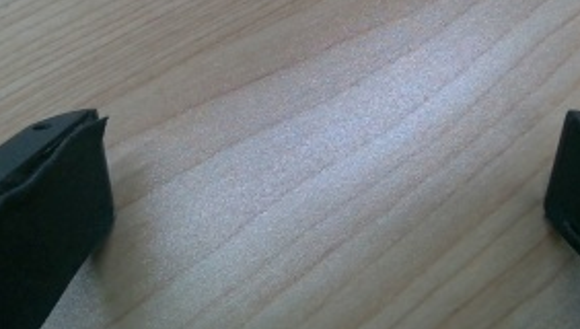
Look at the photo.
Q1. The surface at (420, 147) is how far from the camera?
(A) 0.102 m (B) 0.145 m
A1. (A)

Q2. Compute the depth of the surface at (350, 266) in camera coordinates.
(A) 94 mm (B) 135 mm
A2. (A)

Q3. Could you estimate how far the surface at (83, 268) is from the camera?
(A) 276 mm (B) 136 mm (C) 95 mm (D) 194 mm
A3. (C)

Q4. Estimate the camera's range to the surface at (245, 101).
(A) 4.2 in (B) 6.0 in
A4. (A)

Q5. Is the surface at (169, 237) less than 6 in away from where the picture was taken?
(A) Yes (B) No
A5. (A)

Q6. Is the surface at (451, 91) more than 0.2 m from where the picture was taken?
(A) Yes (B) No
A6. (B)

